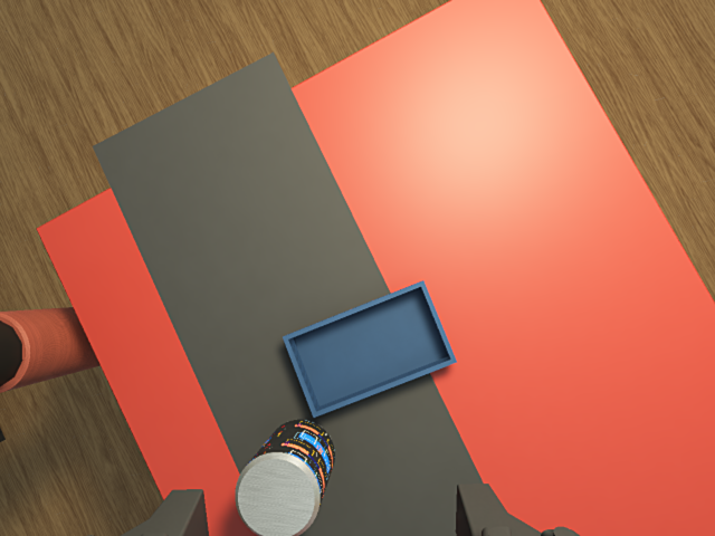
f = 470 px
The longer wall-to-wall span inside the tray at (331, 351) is 0.15 meters.
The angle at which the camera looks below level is 85°.
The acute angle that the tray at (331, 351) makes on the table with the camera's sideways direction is 22°.
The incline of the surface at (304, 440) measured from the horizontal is 90°.
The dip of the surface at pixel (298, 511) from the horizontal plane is 0°.
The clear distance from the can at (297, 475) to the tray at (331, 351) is 0.01 meters.
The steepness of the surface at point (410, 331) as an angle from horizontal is 0°.
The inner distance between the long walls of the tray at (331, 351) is 0.08 meters.
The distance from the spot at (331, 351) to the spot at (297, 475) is 0.14 meters.
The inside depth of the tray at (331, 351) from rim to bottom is 0.02 meters.
